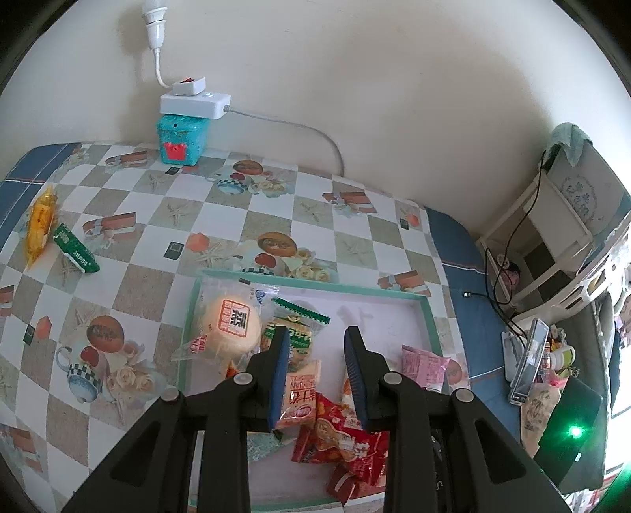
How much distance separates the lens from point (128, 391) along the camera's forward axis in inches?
6.31

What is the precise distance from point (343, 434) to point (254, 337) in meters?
0.113

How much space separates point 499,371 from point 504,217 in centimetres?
40.1

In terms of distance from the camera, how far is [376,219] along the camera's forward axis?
42.0cm

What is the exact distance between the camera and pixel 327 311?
28.2 centimetres

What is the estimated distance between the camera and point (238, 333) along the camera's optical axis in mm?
185

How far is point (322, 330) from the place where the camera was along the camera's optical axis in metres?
0.268

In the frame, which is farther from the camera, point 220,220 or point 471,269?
point 471,269

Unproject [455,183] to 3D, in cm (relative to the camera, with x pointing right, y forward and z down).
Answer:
(32.3, 46.1, -20.0)

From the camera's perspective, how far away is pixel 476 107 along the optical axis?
30.2 cm

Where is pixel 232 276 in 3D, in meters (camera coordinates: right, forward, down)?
(-0.085, 0.242, 0.005)

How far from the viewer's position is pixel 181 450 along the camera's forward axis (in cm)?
4.7

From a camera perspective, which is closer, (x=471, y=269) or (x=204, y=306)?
(x=204, y=306)

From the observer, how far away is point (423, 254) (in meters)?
0.413

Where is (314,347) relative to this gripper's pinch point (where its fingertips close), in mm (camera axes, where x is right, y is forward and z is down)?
(0, 123, 47)

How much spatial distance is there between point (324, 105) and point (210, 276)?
12.88 inches

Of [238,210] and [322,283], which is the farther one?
[238,210]

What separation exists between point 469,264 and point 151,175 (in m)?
0.651

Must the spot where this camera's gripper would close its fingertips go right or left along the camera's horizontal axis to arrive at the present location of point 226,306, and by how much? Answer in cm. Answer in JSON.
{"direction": "left", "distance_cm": 7.2}

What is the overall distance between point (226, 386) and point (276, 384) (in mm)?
17

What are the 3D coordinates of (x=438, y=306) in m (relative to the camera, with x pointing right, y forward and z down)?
(0.202, 0.355, 0.057)

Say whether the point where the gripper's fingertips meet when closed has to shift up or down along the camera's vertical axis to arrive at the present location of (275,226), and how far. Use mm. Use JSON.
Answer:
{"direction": "up", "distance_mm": 98}

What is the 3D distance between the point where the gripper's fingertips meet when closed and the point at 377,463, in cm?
13.8

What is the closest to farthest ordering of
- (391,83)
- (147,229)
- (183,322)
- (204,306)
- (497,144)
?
(204,306)
(183,322)
(147,229)
(391,83)
(497,144)

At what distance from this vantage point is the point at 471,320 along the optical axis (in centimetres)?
36.6

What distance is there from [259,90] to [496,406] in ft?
2.187

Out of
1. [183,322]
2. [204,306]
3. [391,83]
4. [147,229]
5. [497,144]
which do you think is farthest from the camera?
[497,144]
